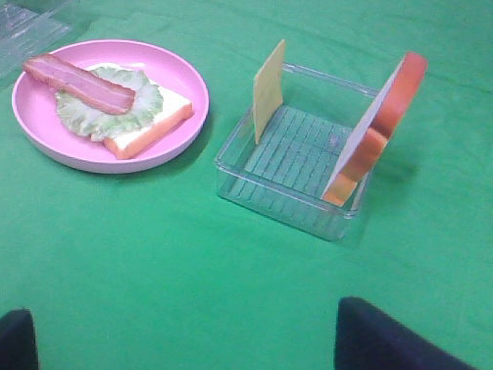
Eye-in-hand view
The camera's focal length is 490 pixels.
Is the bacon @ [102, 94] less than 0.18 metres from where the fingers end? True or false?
False

